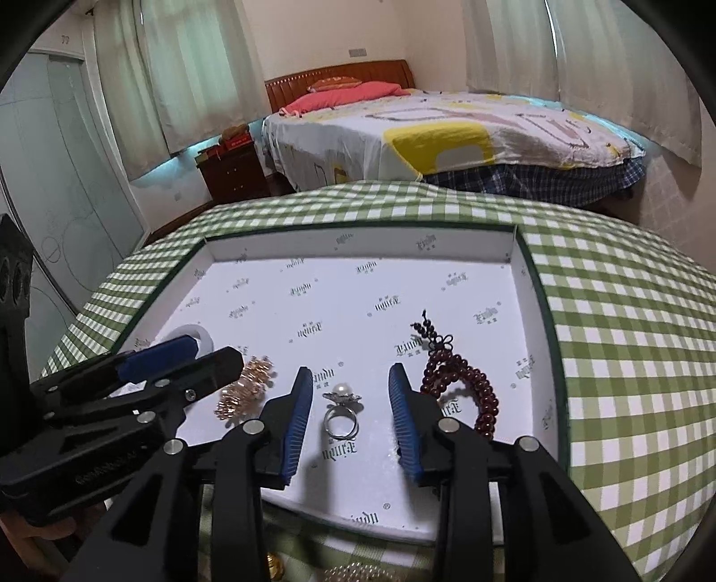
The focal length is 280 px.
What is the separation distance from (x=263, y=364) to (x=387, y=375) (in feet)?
0.262

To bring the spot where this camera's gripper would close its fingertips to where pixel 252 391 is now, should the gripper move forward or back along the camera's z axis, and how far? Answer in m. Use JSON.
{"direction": "forward", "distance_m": 0.030}

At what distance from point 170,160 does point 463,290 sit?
2.537 meters

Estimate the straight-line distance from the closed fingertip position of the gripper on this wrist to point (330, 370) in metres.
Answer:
0.042

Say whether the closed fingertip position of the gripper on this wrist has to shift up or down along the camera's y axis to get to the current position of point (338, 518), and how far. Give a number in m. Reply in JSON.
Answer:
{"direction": "down", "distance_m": 0.066}

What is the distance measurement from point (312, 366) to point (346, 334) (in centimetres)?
3.2

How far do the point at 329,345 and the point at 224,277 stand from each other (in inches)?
6.41

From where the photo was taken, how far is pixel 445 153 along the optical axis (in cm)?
39.4

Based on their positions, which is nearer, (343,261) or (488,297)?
(488,297)

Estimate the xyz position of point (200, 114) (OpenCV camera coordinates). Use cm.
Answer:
(-118.5, -154.4, 154.8)

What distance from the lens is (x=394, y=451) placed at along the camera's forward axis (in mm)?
125

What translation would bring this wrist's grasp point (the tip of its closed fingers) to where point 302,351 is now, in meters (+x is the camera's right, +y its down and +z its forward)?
(-0.033, -0.006, 0.055)

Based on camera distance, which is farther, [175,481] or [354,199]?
[354,199]

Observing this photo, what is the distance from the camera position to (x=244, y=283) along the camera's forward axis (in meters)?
0.257

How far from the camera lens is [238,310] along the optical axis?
229 millimetres

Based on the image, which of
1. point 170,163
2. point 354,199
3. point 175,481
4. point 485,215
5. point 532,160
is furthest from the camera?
point 170,163

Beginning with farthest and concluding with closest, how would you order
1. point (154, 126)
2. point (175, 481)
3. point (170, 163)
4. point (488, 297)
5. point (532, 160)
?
1. point (170, 163)
2. point (154, 126)
3. point (532, 160)
4. point (488, 297)
5. point (175, 481)

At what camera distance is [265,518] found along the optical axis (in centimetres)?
10.8

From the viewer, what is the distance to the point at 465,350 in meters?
0.158

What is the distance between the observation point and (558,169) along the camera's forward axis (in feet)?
1.559

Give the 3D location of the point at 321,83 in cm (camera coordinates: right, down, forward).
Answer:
(-20.7, -169.6, 155.9)

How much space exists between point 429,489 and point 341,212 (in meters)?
0.295

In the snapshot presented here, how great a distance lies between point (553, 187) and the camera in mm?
511

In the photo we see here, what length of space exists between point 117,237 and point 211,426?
217.9cm

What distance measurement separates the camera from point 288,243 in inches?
10.30

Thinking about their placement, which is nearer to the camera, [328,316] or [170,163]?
[328,316]

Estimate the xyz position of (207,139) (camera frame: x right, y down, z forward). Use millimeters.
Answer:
(-1159, -1377, 1729)
